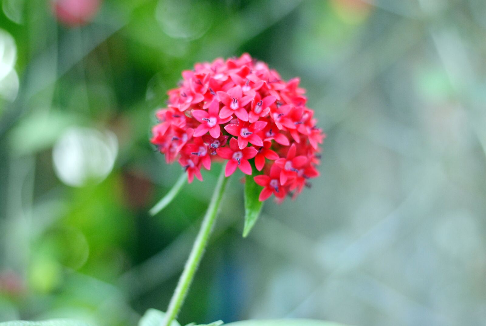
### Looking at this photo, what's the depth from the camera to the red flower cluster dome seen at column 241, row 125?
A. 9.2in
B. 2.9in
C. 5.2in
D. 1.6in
A. 9.2in

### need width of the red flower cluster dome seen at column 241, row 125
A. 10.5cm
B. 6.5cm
B. 6.5cm

